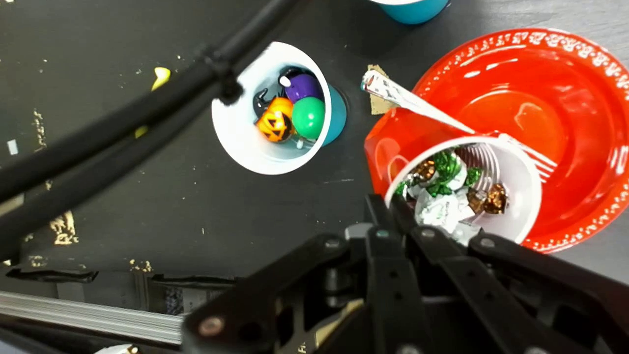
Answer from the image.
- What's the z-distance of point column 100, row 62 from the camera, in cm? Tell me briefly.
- Point column 100, row 62 appears at a camera distance of 46.9 centimetres.
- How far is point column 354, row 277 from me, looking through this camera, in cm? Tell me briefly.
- From the viewpoint of this photo, point column 354, row 277 is 12.4 centimetres away.
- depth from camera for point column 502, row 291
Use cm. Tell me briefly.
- The estimated depth of point column 502, row 291 from the camera is 9.1 centimetres.
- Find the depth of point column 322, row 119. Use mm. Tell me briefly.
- Point column 322, row 119 sits 276 millimetres from the camera.
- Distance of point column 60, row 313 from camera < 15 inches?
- No.
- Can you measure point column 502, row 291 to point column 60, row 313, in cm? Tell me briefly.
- Taking depth into account, point column 502, row 291 and point column 60, row 313 are 59.5 centimetres apart.
